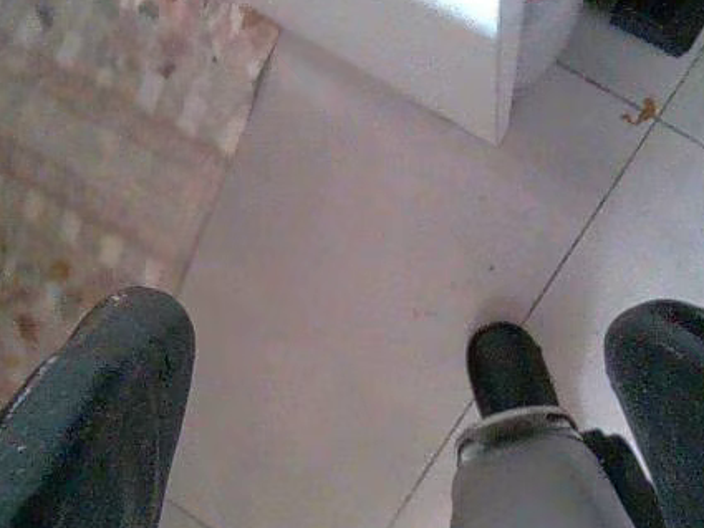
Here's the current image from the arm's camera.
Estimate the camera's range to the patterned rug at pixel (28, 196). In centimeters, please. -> 72.2 cm, roughly.
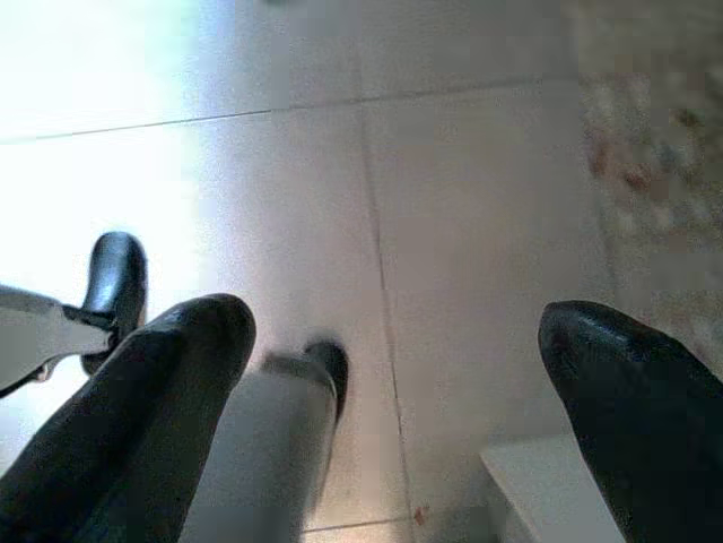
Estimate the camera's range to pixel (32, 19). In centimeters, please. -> 61.9 cm, roughly.
